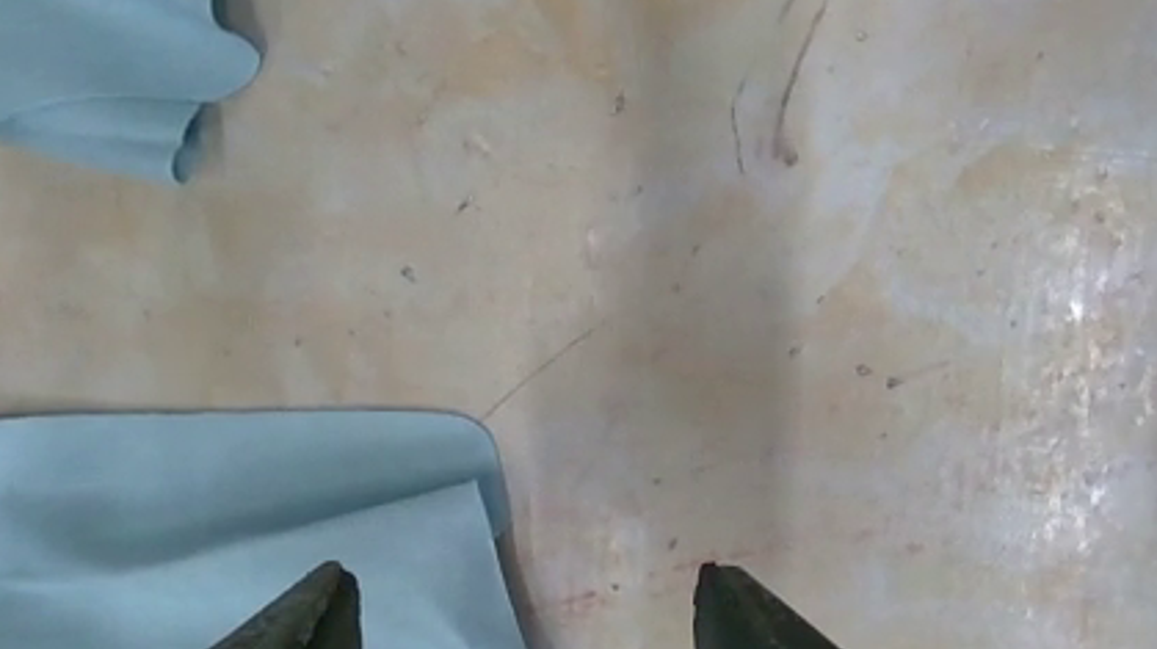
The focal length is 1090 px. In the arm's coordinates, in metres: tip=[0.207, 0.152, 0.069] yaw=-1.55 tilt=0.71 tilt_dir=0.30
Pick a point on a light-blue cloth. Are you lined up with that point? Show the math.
Light-blue cloth: pixel (98, 545)
Where the gripper would land if it went straight down: (611, 483)
Offset right in the image ≈ -0.113 m
Offset up in the image ≈ -0.021 m
Image right, in the arm's axes = (cos(yaw), sin(yaw)) = (cos(-1.55), sin(-1.55)) = (0.021, -1.000)
Image up, in the arm's axes = (-sin(yaw), cos(yaw)) = (1.000, 0.021)
Move = offset right * image right + offset up * image up = -0.113 * (0.021, -1.000) + (-0.021) * (1.000, 0.021) = (-0.023, 0.113) m
New position = tip + move = (0.207, 0.152) + (-0.023, 0.113) = (0.184, 0.265) m
Distance to move = sqrt((-0.023)^2 + 0.113^2) = 0.115 m
Lined up (within 0.02 m)? 0.115 >= 0.02, so no
